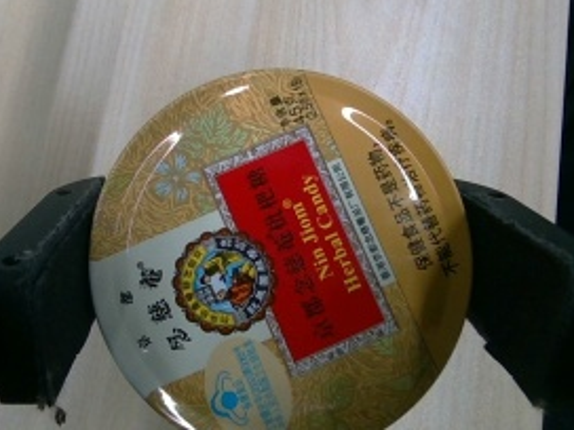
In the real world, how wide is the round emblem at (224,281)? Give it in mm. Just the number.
16
